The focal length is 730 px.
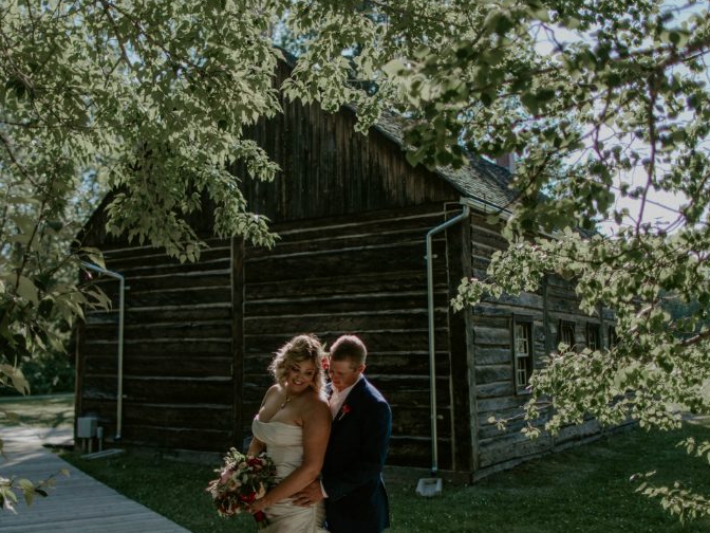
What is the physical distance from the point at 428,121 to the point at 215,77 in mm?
2942

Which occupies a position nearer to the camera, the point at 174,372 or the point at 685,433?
the point at 174,372

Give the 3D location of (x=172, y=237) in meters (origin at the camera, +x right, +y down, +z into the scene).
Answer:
(-1.61, -0.26, 6.36)

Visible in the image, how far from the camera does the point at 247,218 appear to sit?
7521 millimetres

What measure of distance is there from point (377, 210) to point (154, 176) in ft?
21.9

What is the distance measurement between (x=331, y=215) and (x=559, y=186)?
9193 millimetres

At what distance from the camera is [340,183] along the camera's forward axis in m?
12.9

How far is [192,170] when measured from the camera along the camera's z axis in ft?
21.7

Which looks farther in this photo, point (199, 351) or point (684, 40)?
point (199, 351)

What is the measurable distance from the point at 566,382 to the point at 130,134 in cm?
404

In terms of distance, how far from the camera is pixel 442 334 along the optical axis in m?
11.9

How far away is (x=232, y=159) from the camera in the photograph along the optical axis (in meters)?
6.88

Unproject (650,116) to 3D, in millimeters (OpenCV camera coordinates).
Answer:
(1268, -643, 3321)

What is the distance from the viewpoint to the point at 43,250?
2.75 metres

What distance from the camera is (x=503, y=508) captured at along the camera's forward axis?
10195 millimetres

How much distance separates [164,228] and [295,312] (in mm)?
7049

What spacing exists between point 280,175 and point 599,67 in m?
11.1

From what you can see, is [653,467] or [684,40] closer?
[684,40]

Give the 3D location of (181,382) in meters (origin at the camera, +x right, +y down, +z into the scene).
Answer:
(-3.47, 2.31, 14.31)

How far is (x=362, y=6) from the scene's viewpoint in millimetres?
6098

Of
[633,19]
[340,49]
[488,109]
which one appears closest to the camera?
[488,109]

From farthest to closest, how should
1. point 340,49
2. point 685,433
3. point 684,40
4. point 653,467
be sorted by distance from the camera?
point 685,433 > point 653,467 > point 340,49 > point 684,40

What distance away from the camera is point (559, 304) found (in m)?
16.9
